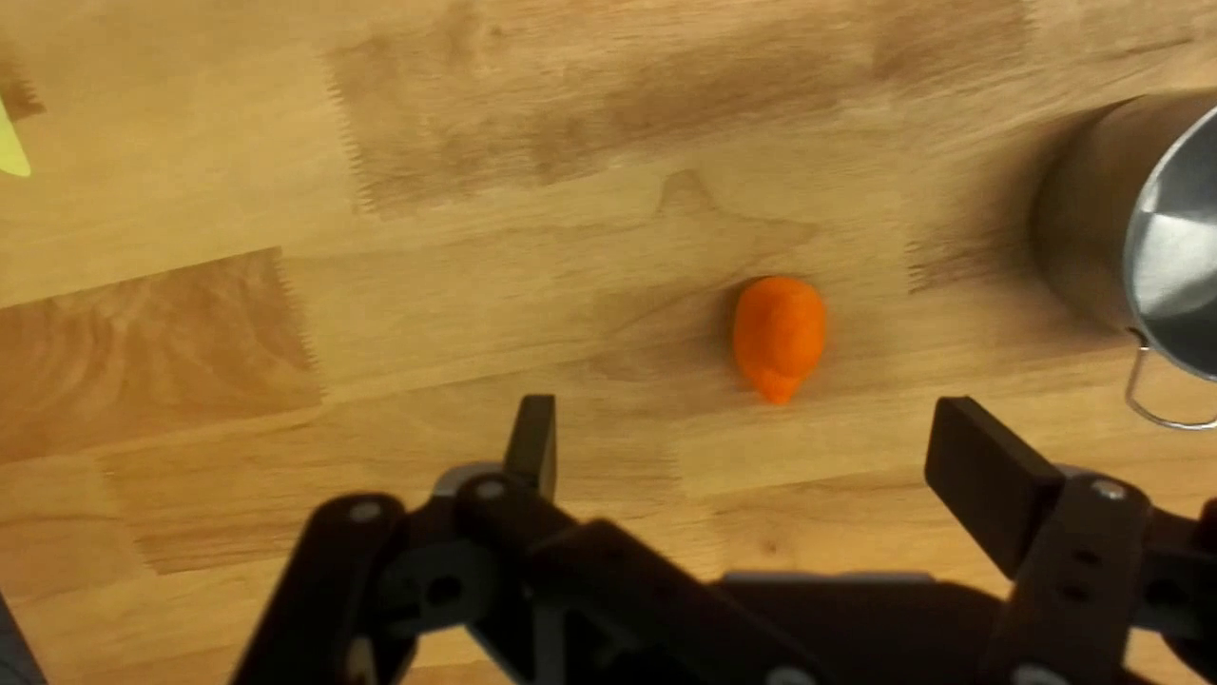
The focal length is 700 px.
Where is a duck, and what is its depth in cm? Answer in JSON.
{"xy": [781, 334], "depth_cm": 25.8}
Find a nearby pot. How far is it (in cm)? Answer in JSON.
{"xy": [1094, 228], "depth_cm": 22.9}
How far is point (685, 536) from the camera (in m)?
0.33
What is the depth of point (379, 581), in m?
0.10
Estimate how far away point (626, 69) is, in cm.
27.2
